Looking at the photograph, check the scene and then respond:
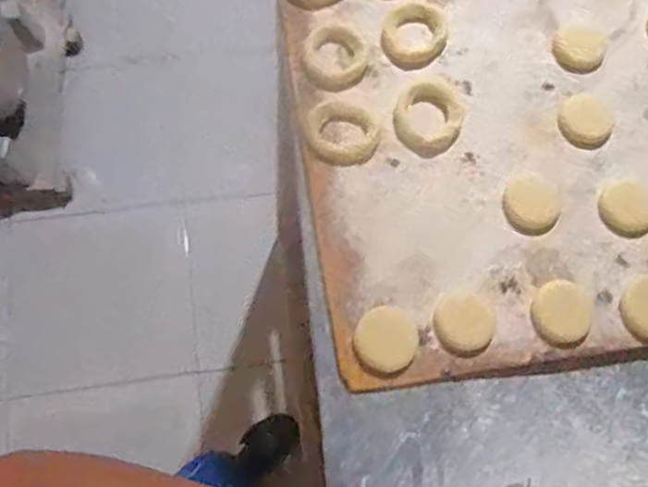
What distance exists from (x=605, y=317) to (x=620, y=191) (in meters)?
0.111

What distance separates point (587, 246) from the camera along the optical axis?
1.659ft

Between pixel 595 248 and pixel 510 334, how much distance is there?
0.106 meters

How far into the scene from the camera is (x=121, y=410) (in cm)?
142.5

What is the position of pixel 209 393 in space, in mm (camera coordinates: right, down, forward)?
(-257, 337, 1390)

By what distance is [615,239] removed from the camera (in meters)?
0.508

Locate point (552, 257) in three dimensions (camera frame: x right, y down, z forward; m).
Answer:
(0.185, 0.012, 0.501)

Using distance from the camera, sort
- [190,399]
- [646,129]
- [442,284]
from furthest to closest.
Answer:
[190,399] → [646,129] → [442,284]

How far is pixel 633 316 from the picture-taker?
48.6 centimetres

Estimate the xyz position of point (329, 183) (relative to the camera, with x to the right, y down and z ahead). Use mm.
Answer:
(5, -49, 513)

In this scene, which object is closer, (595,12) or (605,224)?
(605,224)

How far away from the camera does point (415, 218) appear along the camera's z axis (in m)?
0.509

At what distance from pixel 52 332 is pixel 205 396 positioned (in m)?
0.397

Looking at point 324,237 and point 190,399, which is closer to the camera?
point 324,237

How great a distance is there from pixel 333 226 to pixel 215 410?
98.4 centimetres

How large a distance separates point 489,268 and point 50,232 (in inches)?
49.41

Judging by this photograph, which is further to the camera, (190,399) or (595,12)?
(190,399)

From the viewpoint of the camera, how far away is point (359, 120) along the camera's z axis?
0.531m

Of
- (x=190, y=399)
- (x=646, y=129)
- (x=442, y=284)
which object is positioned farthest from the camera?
(x=190, y=399)

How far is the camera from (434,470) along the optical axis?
0.448 meters

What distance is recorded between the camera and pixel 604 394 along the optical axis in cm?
47.5

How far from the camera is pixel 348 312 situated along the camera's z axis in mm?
476

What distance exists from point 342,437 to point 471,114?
291mm
